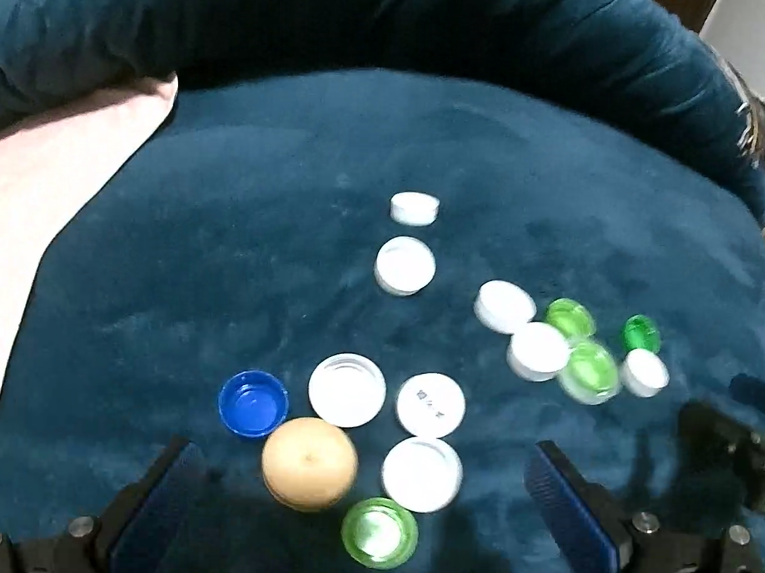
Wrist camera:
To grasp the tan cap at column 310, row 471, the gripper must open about 3.9cm.
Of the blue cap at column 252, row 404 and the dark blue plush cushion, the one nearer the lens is the blue cap.
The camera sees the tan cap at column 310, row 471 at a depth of 14.2cm.
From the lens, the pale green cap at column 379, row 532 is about 14.2cm away.
